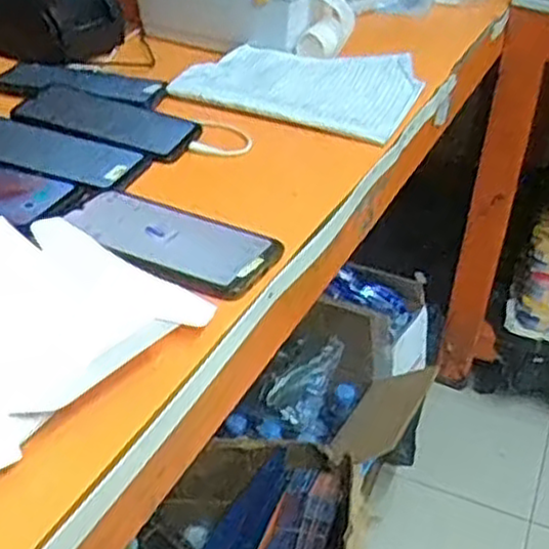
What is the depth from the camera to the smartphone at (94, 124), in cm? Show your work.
Opposite edges: (27, 98), (188, 145)
Real span across the view ≈ 16.4 cm
Span in pixels = √((188 − 27)² + (145 − 98)²) = 168 px
Focal length ≈ 780 px
Depth = focal length × real span ÷ span in pixels = 780 × 16.4 ÷ 168 = 76.1 cm
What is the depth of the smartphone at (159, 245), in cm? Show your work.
Opposite edges: (72, 210), (264, 274)
Real span across the view ≈ 15.5 cm
Span in pixels = √((264 − 72)² + (274 − 210)²) = 202 px
Depth = focal length × real span ÷ span in pixels = 780 × 15.5 ÷ 202 = 59.9 cm
